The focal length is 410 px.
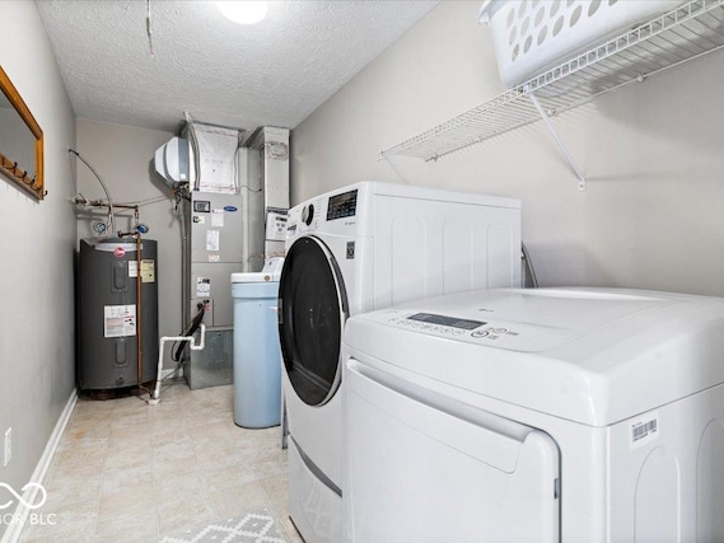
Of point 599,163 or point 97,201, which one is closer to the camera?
point 599,163

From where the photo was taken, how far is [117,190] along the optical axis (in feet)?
12.9

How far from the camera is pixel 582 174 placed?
145 centimetres

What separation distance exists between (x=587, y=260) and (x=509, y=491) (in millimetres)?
1102

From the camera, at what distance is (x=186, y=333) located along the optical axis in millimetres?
3644

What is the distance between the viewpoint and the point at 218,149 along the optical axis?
3.87m

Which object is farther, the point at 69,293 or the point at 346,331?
the point at 69,293

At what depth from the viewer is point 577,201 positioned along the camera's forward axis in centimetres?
148

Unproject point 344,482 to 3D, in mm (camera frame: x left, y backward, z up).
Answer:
(45, -1052, -540)

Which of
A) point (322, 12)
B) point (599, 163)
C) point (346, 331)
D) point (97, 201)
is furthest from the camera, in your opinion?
point (97, 201)

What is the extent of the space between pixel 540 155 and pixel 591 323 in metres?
1.10

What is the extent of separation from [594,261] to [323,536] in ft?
4.31

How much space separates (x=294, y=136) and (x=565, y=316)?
3694 millimetres

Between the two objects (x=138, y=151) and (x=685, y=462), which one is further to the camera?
(x=138, y=151)

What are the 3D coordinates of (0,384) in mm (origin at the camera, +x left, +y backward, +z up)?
(1331, -1521, -417)

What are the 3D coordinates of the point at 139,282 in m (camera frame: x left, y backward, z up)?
(1.85, -3.42, -0.09)

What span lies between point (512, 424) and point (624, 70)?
45.1 inches

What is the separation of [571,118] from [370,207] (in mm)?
870

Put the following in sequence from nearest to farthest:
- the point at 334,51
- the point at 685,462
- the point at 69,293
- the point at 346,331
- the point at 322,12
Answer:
the point at 685,462 < the point at 346,331 < the point at 322,12 < the point at 334,51 < the point at 69,293

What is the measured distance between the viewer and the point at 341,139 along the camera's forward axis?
3118 millimetres

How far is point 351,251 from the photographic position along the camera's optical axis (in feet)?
3.94

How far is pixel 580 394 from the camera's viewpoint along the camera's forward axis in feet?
1.71

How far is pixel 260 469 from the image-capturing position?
2.15 meters
